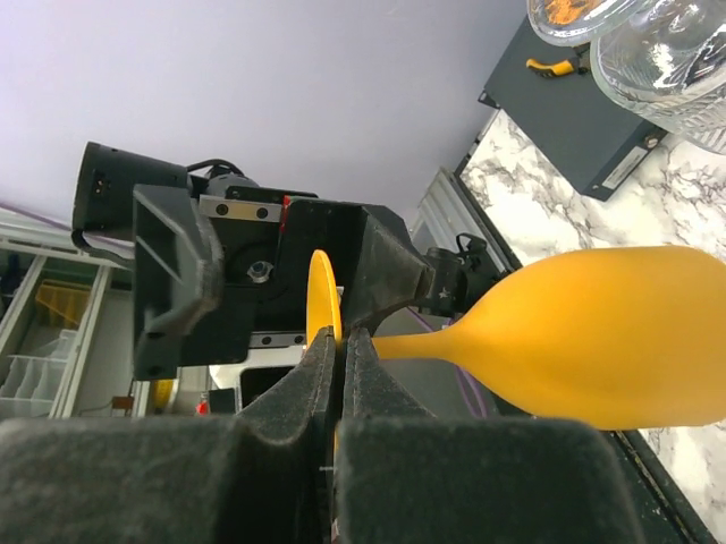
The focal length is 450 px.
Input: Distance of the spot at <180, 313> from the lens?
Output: Approximately 6.6 inches.
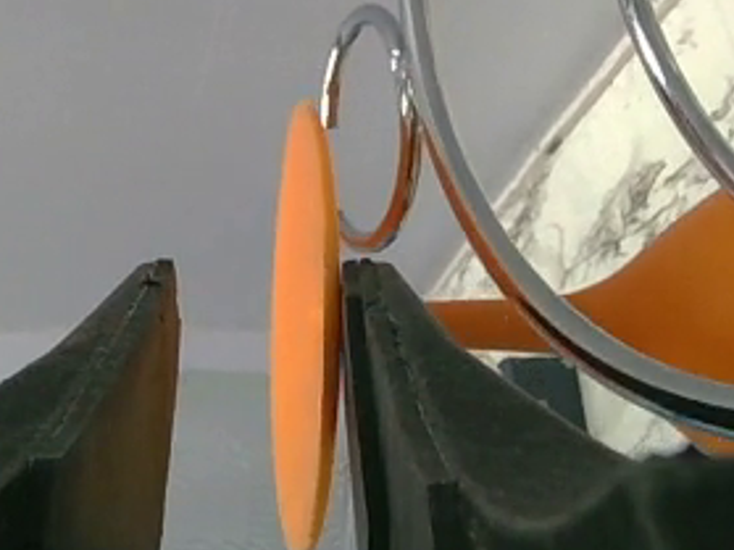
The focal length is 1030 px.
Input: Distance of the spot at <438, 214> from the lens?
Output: Approximately 32.0 inches.
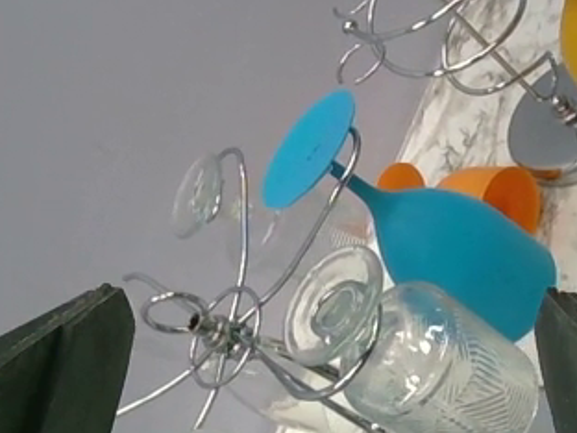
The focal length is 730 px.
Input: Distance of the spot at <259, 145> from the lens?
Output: Approximately 31.9 inches.
